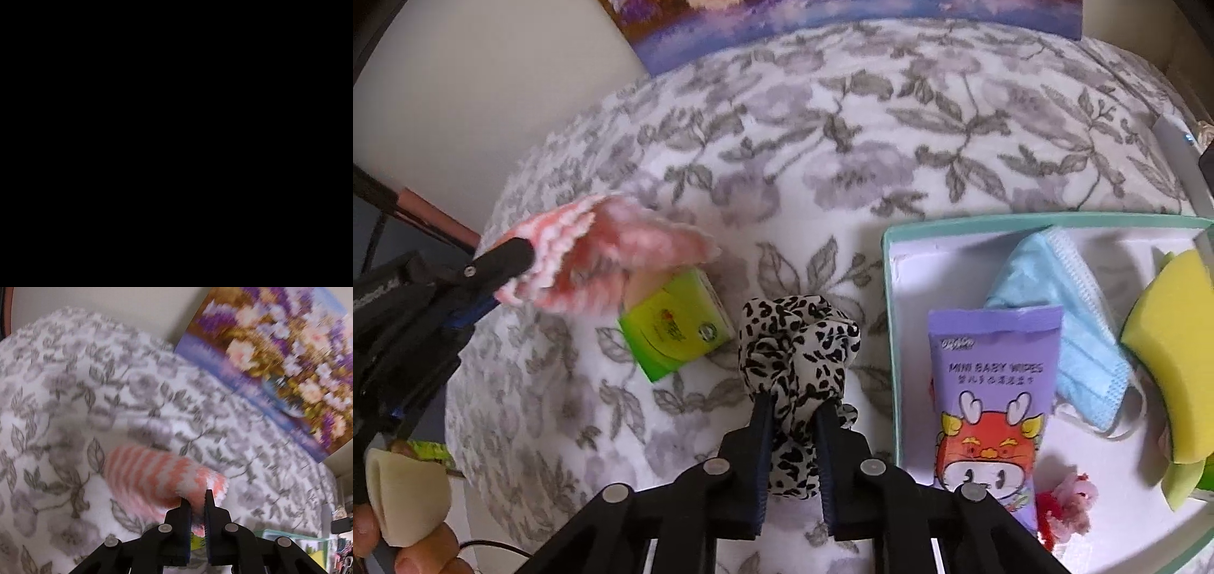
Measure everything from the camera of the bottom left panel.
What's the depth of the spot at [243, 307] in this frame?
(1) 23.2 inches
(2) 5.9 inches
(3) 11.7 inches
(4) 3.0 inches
3
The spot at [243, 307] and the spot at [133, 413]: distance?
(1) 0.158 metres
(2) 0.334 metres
2
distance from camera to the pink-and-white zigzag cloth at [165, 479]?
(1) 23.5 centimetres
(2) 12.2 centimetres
2
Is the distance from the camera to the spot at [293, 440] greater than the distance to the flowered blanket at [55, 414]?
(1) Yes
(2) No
1
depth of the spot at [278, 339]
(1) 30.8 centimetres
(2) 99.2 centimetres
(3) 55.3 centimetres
1
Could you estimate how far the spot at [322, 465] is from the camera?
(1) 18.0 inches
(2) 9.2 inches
1
